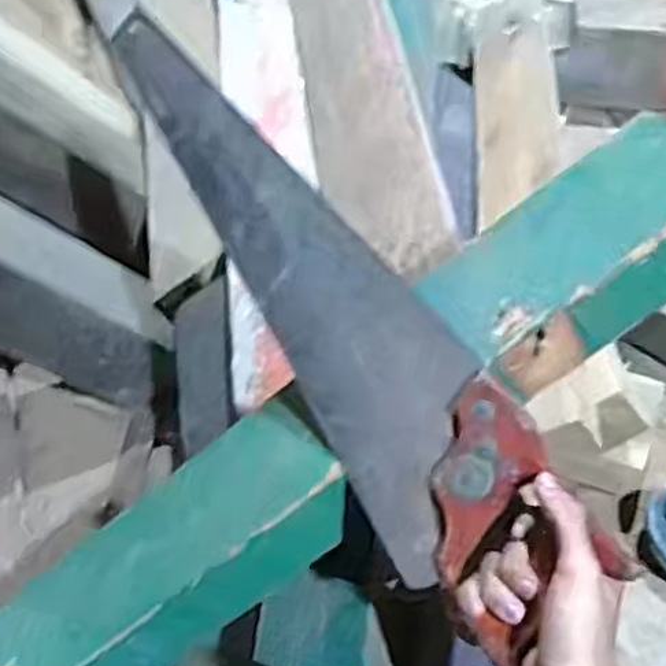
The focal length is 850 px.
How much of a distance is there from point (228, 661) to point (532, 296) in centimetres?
40.9

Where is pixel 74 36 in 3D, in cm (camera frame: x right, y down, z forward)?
(-36.6, -41.8, 136.0)

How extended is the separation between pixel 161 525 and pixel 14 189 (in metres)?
0.544

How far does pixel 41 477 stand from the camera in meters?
0.924

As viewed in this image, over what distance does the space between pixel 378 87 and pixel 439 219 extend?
220 mm

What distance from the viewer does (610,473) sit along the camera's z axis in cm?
77.0

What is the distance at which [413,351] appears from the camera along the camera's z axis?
0.527m

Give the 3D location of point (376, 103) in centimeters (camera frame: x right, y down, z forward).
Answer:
(4.6, -21.1, 84.9)

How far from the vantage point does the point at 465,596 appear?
45.5cm

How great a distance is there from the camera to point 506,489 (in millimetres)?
477

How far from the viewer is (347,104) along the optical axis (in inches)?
34.65

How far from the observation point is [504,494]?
47.7 cm

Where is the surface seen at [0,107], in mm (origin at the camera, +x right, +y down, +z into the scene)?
(-327, -216, 933)

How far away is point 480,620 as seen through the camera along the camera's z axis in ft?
1.458

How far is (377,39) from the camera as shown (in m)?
0.917

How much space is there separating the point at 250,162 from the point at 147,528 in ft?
0.859

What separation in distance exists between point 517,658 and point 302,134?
0.588 metres

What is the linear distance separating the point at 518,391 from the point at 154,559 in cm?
26.2
